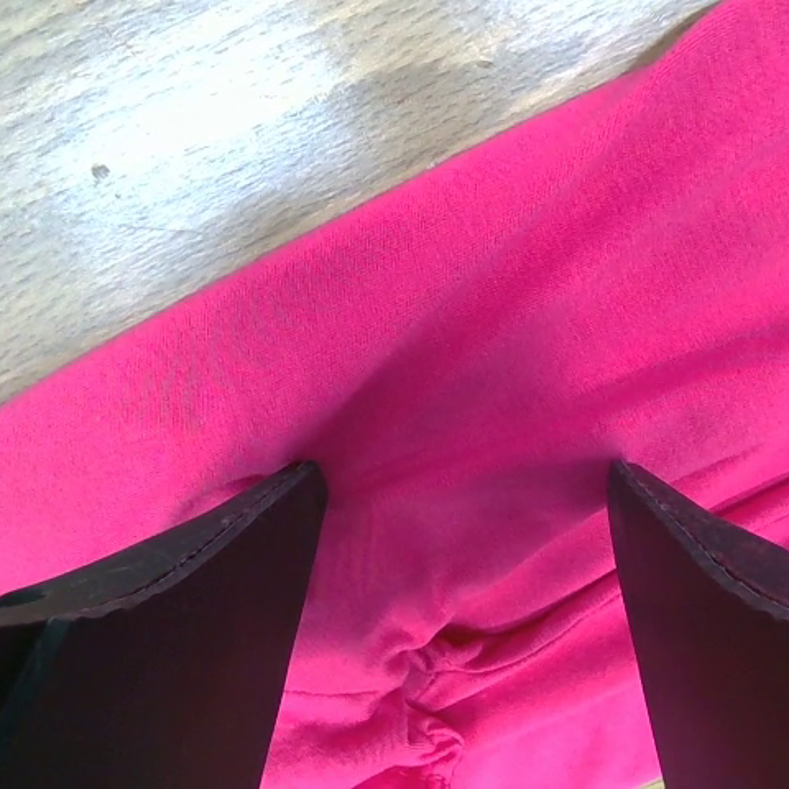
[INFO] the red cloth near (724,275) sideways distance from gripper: 0.054 metres right
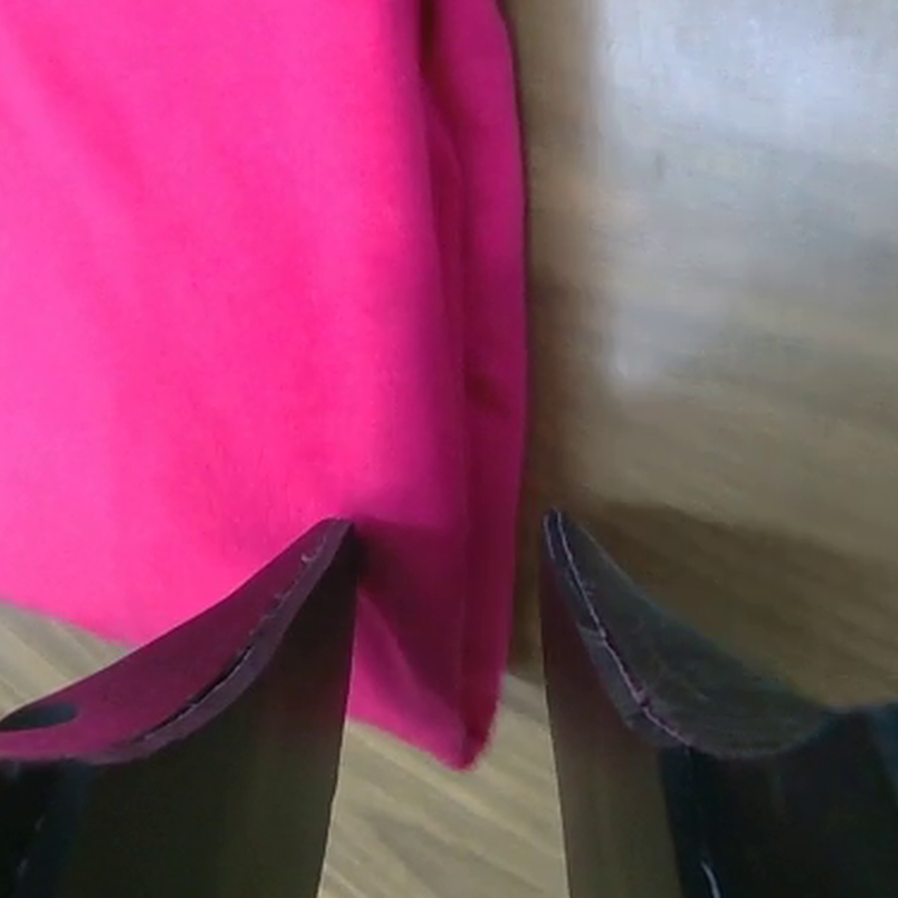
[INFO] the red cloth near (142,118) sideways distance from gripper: 0.055 metres left
